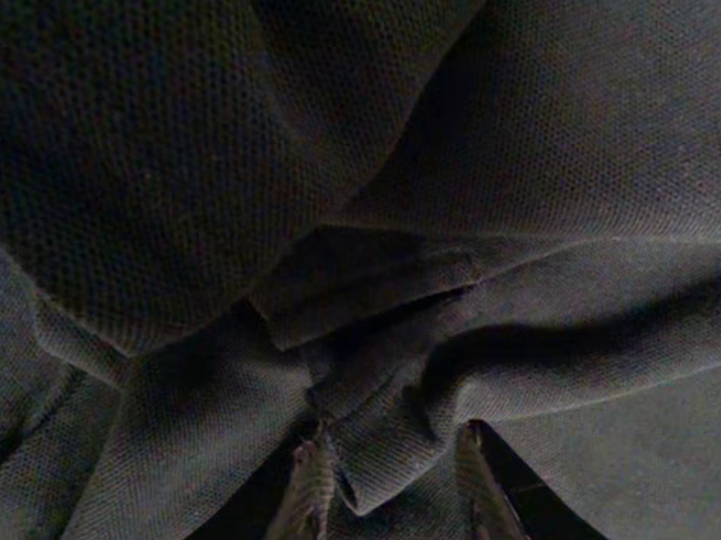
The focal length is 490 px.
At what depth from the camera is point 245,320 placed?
0.101m

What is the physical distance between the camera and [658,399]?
121 millimetres

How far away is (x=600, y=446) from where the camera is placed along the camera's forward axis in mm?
124

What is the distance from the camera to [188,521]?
105mm

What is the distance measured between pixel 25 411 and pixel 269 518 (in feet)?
0.249

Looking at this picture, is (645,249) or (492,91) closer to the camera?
(492,91)

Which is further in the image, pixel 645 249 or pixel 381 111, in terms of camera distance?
pixel 645 249

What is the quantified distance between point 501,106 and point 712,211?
0.038 m

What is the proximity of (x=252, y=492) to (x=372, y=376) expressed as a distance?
0.136 feet

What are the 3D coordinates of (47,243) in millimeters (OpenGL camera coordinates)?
(-32, 3, -52)

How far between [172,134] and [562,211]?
0.059m

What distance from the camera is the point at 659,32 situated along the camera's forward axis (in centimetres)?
7.5

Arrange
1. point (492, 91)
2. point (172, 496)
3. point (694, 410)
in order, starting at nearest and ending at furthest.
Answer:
point (492, 91), point (172, 496), point (694, 410)

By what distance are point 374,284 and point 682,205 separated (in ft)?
0.186

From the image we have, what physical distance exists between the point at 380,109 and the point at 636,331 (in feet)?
0.277

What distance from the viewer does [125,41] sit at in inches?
1.93

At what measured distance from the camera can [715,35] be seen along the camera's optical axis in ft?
0.242

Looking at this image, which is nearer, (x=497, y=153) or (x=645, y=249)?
(x=497, y=153)

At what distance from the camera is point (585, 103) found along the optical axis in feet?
0.251

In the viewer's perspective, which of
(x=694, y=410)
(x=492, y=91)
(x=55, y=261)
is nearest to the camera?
(x=55, y=261)

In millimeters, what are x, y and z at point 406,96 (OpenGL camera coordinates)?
(6, 23, -64)

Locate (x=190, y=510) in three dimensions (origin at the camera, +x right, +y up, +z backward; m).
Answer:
(-0.035, -0.050, -0.104)

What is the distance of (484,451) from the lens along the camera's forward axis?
8.0 cm
